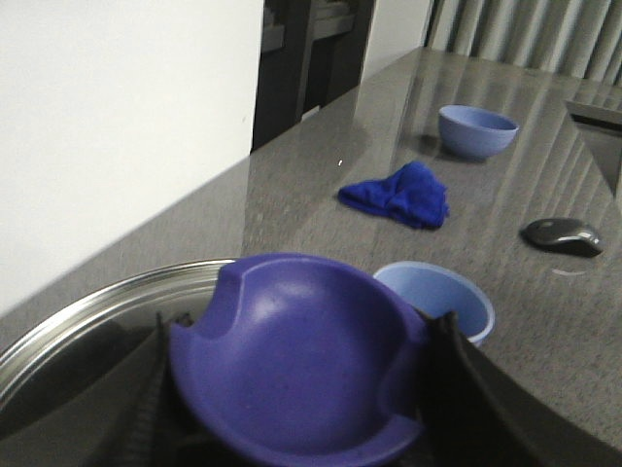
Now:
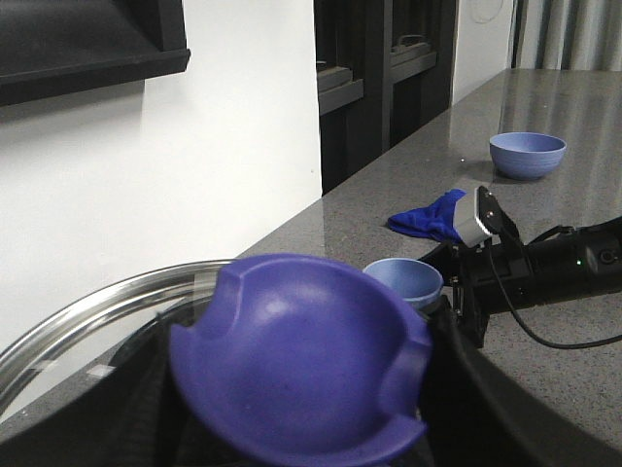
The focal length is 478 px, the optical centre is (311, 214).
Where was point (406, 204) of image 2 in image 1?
[353, 174]
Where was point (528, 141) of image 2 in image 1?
[480, 118]
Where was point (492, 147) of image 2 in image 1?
[442, 120]
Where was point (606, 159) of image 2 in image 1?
[541, 148]
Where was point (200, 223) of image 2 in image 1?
[95, 171]
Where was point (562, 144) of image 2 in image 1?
[513, 125]
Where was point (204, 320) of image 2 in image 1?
on the gripper
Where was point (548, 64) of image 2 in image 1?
[459, 49]
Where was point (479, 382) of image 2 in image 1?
on the gripper
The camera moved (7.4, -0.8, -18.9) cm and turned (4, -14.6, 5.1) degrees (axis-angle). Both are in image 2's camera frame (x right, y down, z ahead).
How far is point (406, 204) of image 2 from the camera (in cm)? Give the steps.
Same point in image 1: (353, 174)
Lens distortion: small
Without the rotation = (353, 174) rotated by (-4, 14.6, -5.1) degrees = (478, 197)
Parallax in x = 478 - 406 = 72 px
Pixels from centre = 478 - 311 = 167 px
Depth = (focal length * move right - pixels from centre * move ahead) / parallax = (478 * 7.4 - 167 * (-18.9)) / 72 = (3537.2 - (-3156.3)) / 72 = 6693.5 / 72 = 93.0 cm
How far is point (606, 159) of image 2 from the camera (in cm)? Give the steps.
Same point in image 1: (541, 148)
Lens distortion: small
Without the rotation = (541, 148) rotated by (-4, 14.6, -5.1) degrees = (706, 144)
Parallax in x = 706 - 606 = 100 px
Pixels from centre = 706 - 311 = 395 px
Depth = (focal length * move right - pixels from centre * move ahead) / parallax = (478 * 7.4 - 395 * (-18.9)) / 100 = (3537.2 - (-7465.5)) / 100 = 11002.7 / 100 = 110.0 cm
